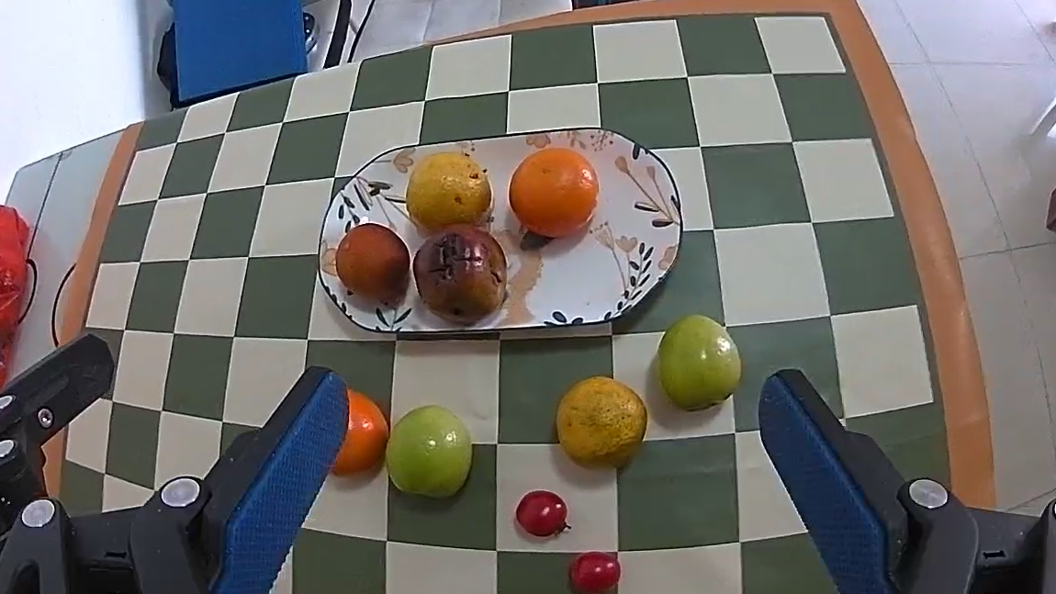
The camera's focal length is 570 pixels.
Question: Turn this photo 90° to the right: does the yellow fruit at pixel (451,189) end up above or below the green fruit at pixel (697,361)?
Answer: above

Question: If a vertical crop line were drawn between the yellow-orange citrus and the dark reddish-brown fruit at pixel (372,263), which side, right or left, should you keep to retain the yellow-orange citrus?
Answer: right

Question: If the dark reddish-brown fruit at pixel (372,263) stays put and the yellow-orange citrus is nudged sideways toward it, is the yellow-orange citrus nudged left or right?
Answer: left

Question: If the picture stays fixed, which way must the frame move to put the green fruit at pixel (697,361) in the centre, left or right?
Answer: right

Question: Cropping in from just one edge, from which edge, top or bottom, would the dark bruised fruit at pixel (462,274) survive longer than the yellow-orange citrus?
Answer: bottom

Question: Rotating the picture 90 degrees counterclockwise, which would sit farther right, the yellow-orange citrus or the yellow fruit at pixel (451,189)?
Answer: the yellow-orange citrus

